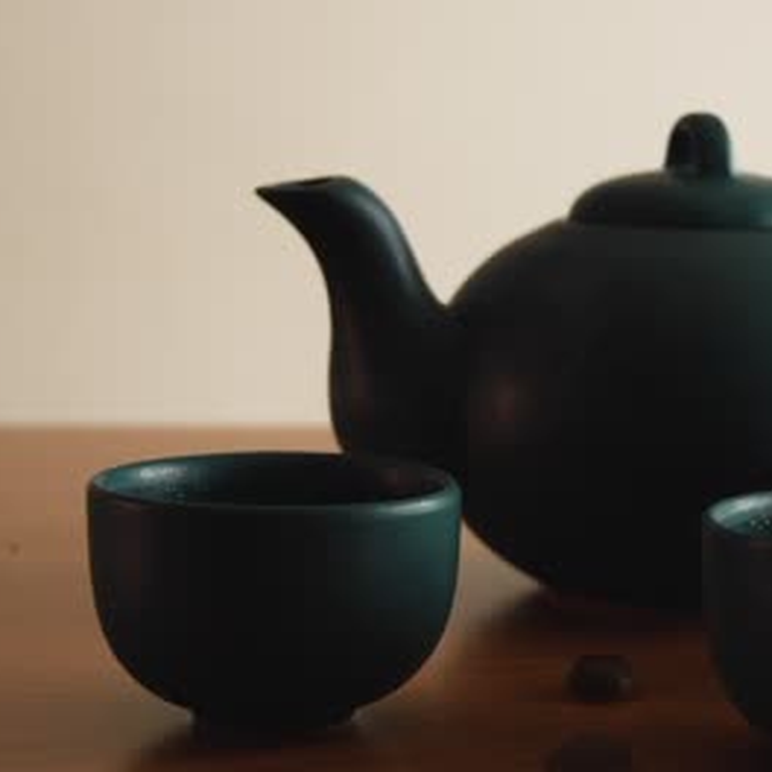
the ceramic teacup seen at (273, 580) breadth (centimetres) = 7.2
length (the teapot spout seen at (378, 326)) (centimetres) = 7.3
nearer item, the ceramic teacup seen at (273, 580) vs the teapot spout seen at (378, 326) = ceramic teacup
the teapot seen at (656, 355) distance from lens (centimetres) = 72.9
